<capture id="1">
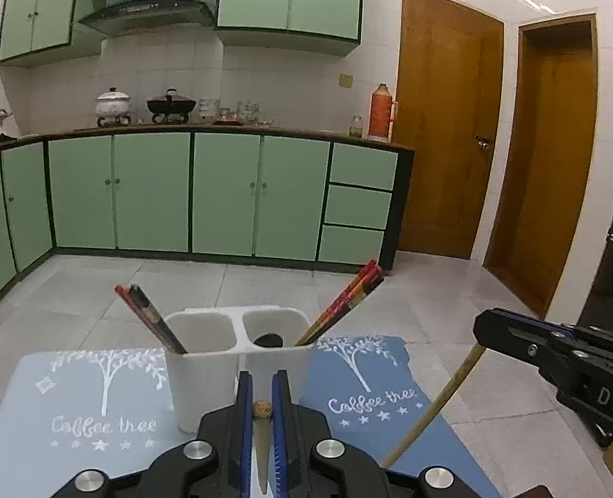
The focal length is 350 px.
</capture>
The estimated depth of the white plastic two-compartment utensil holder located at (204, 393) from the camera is 1.0 feet.
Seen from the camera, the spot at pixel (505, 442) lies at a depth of 3.2 feet.
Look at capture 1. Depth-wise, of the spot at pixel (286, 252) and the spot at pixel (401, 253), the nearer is the spot at pixel (286, 252).
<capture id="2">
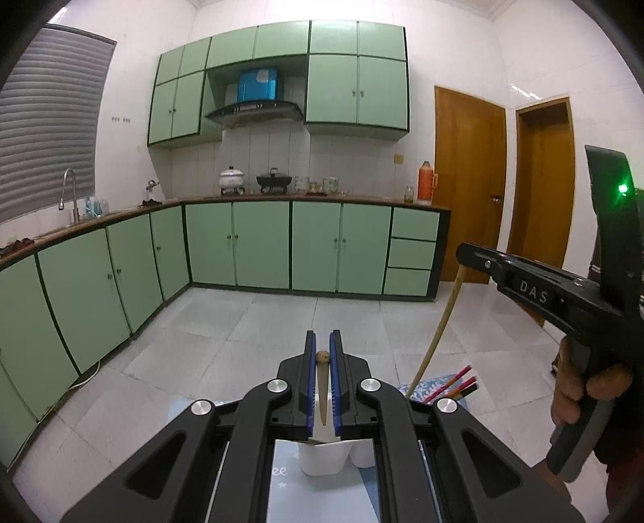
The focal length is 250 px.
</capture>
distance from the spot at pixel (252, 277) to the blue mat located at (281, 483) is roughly 5.9 feet
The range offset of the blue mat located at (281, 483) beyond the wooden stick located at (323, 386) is 0.5 feet.
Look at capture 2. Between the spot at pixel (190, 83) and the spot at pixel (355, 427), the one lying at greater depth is the spot at pixel (190, 83).
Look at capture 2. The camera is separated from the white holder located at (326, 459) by 0.8 feet.
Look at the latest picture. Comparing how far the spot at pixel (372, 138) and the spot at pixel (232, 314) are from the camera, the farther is the spot at pixel (372, 138).
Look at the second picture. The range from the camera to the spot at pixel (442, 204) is 7.1 feet.
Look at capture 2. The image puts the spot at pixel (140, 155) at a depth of 5.4 feet.
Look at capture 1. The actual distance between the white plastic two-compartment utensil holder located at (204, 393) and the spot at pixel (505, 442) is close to 3.9 feet.
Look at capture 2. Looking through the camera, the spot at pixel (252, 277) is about 6.5 feet away.
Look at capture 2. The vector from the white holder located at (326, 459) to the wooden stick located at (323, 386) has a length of 0.7 feet.
